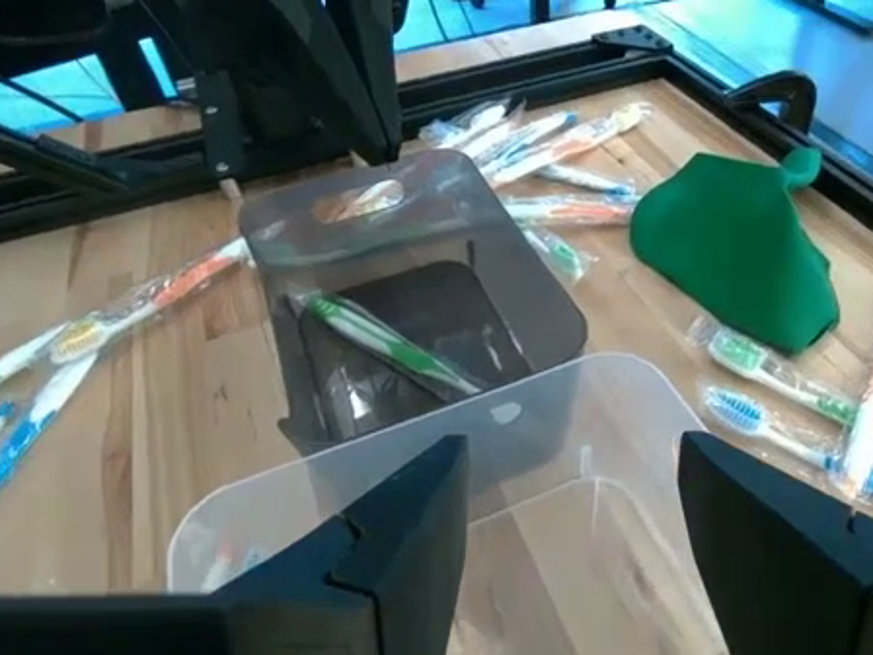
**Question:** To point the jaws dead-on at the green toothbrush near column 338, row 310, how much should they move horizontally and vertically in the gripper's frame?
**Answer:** Left 12.7 cm, then down 6.1 cm

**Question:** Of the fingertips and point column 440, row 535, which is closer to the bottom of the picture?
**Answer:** Point column 440, row 535

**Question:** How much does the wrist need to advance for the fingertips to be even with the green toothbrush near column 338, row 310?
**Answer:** 27.8 cm

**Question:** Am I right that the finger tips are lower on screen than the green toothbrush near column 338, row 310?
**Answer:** Yes

